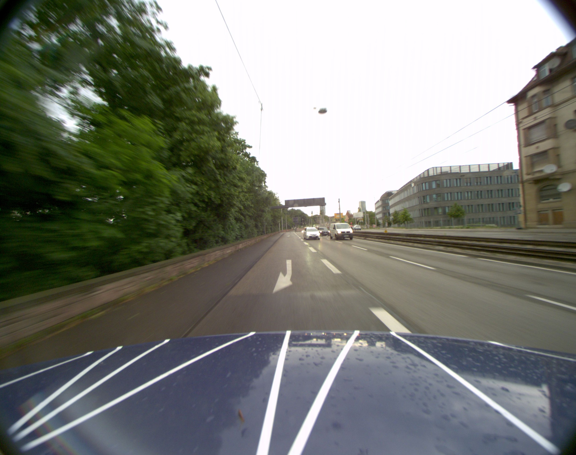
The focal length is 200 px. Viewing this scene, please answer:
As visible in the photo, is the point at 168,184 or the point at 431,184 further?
the point at 431,184

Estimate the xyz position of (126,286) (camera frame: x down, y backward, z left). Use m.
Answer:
(1.25, -4.49, 3.61)

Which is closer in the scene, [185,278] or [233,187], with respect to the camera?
[185,278]

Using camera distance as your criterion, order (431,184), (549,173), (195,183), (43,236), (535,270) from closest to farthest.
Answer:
1. (43,236)
2. (535,270)
3. (195,183)
4. (549,173)
5. (431,184)

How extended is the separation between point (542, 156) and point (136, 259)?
121 feet

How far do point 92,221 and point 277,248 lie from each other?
12.4 meters

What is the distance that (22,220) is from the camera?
516 cm

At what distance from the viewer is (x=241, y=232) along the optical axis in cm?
1753

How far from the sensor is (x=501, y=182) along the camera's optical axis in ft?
178

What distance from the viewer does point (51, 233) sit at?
12.9 feet

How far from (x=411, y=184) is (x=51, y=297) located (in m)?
75.8

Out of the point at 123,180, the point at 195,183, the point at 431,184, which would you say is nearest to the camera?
the point at 123,180

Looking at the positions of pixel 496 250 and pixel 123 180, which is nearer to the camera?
pixel 123 180

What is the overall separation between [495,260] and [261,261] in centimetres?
983

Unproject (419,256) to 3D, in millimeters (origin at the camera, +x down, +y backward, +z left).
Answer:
(1343, -10323, -6655)

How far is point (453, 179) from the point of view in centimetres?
5410

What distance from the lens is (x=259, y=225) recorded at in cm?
2859

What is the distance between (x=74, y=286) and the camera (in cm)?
471

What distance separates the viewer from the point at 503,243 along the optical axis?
12.1 metres

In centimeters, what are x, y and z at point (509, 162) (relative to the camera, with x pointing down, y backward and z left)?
(-1901, -5755, -6268)

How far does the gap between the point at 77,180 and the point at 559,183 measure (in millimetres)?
36753

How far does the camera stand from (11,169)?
325cm

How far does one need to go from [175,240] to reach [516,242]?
64.6 ft
